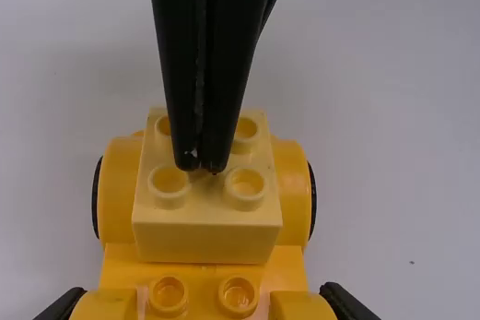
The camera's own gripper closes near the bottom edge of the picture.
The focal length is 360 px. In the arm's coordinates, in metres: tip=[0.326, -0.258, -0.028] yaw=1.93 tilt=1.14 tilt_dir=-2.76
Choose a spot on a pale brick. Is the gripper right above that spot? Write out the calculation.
Pale brick: pixel (207, 237)
Where the gripper would land: (203, 306)
Offset right in the picture ~ 0.002 m
Offset up in the picture ~ 0.008 m
Picture right, in the arm's axes = (cos(yaw), sin(yaw)) = (cos(1.93), sin(1.93)) = (-0.352, 0.936)
Picture up, in the arm's axes = (-sin(yaw), cos(yaw)) = (-0.936, -0.352)
Move = offset right * picture right + offset up * picture up = 0.002 * (-0.352, 0.936) + 0.008 * (-0.936, -0.352) = (-0.008, -0.001) m
New position = tip + move = (0.326, -0.258) + (-0.008, -0.001) = (0.318, -0.259) m
Length of the move = sqrt((-0.008)**2 + (-0.001)**2) = 0.008 m
Lined up (within 0.02 m)? 0.008 < 0.02, so yes
